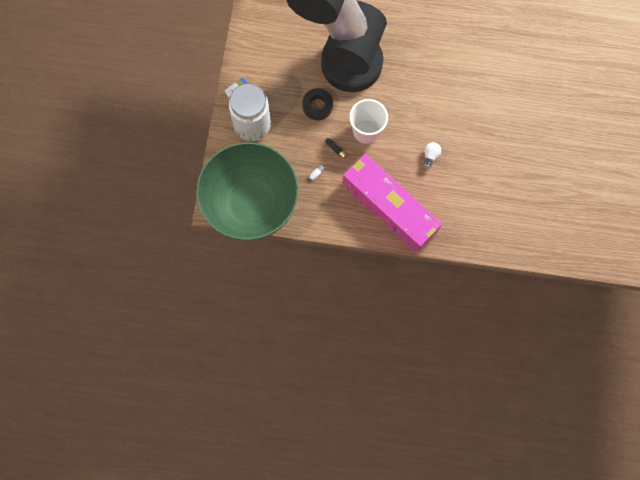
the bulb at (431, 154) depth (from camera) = 1.61 meters
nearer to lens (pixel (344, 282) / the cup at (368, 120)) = the cup at (368, 120)
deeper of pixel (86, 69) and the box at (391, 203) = pixel (86, 69)
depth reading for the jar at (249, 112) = 1.53 meters
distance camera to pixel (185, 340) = 2.17 meters
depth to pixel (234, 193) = 1.61 meters
